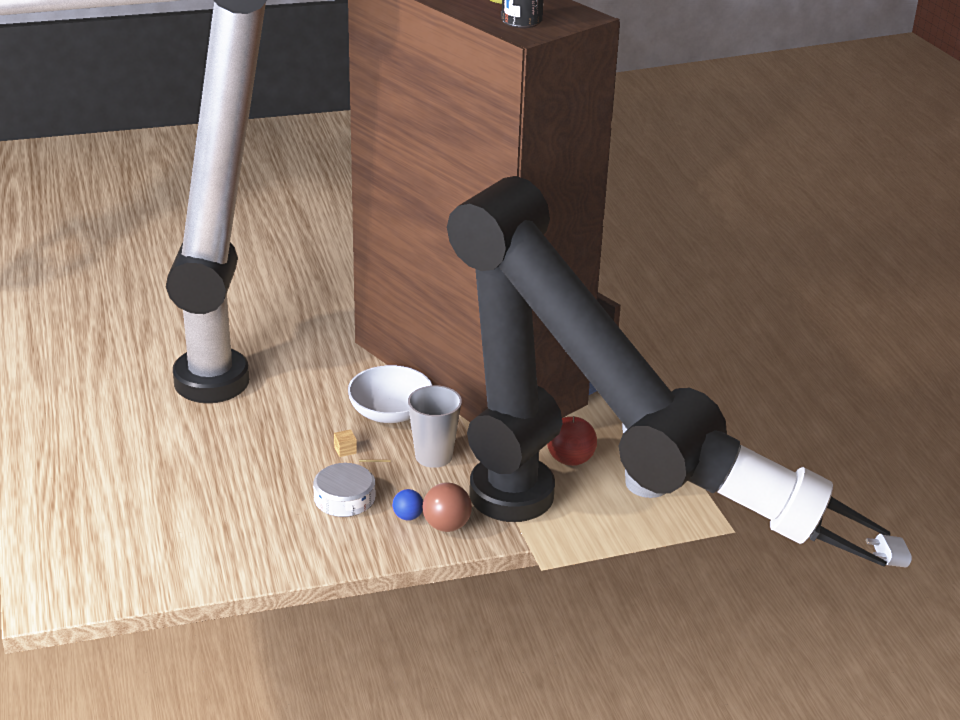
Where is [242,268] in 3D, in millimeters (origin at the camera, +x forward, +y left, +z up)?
(2651, 413, 159)

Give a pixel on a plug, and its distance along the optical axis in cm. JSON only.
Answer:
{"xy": [891, 550], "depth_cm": 177.3}

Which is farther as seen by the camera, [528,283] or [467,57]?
[467,57]

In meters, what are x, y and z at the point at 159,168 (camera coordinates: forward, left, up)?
(2.959, 0.622, 0.372)

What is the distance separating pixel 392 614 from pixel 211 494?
3.002ft

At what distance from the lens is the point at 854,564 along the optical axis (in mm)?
3130

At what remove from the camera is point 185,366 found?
233.2 cm

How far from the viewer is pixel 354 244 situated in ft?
7.744

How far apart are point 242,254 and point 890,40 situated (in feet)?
11.693

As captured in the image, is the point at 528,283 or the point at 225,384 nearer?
the point at 528,283

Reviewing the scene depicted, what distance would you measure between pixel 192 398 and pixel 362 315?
0.986ft

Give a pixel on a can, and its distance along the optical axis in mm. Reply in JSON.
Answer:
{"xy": [344, 489], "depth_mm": 2094}

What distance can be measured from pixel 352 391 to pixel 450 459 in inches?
7.94

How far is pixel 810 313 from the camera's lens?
394.5cm

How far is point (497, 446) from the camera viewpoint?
204.3cm

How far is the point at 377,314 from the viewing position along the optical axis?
7.814 ft

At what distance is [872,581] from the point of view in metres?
3.089

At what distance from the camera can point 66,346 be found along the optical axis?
2.432m

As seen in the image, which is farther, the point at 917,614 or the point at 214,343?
the point at 917,614
